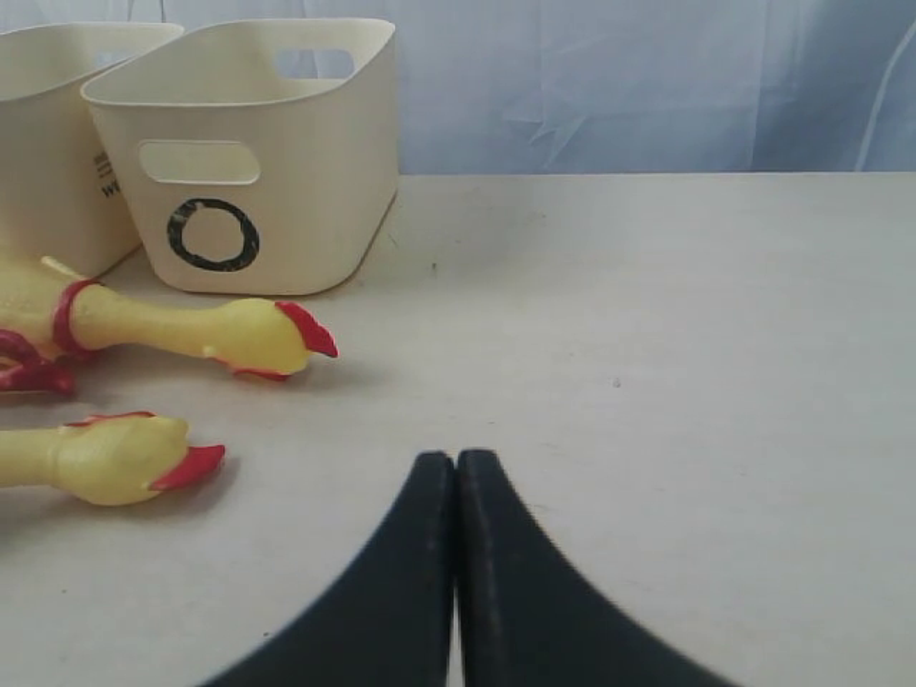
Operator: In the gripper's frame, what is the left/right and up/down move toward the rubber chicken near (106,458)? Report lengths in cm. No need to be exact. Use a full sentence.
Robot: In the gripper frame, pointing the fingers straight at the rubber chicken near (106,458) calls for a shift of 16 cm to the left and 11 cm down.
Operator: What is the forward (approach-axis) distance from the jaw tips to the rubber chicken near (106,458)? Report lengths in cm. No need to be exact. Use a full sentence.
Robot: In the gripper's forward direction, the gap from the tips to the rubber chicken near (106,458) measures 20 cm.
